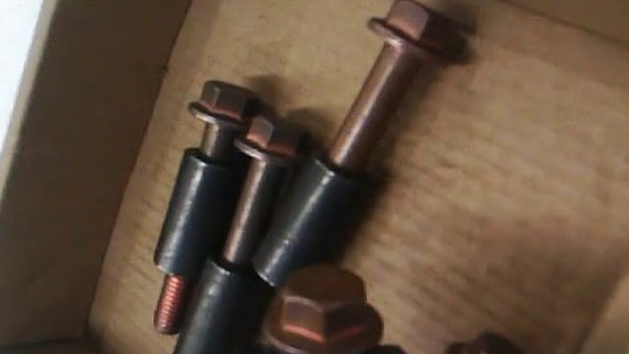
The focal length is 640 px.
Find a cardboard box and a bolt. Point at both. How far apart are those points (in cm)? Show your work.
Cardboard box: at (558, 165), depth ≈ 13.7 cm
Bolt: at (323, 319), depth ≈ 10.4 cm
Offset across the image ≈ 5.7 cm
Depth offset = 13.7 - 10.4 = 3.3 cm
Total distance = sqrt(offset across the image^2 + depth offset^2) = sqrt(5.7^2 + 3.3^2) = 6.6 cm
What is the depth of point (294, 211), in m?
0.155
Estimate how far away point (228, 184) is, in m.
0.171
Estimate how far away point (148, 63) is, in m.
0.190
